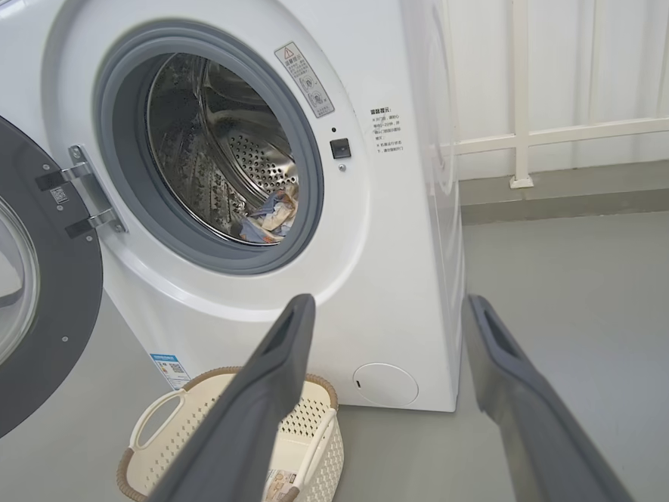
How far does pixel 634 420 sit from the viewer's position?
0.486m

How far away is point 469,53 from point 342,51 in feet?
2.654

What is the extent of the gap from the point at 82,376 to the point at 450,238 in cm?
93.3

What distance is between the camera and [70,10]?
1.379 feet

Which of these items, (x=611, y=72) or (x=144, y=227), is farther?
(x=611, y=72)

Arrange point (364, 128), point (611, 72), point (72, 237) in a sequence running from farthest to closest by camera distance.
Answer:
point (611, 72), point (72, 237), point (364, 128)

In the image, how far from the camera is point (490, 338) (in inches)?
3.02

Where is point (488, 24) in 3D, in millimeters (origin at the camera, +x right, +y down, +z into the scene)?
(405, -600, 930)

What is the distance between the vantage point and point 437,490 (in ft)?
1.598

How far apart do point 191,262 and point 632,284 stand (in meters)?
0.874

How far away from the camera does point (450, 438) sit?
0.546 m

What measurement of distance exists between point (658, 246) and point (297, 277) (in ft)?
2.961

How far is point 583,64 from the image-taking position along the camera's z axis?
91.9 cm

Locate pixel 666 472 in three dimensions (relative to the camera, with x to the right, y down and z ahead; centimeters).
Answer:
(41.4, 27.9, 41.6)

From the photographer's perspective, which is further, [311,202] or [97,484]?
[97,484]

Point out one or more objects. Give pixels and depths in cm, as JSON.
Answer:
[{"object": "machine", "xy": [391, 276], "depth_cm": 46.2}, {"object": "white railing", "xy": [648, 116], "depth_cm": 93.0}]

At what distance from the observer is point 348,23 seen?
0.335 meters

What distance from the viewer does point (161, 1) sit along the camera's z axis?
394 millimetres
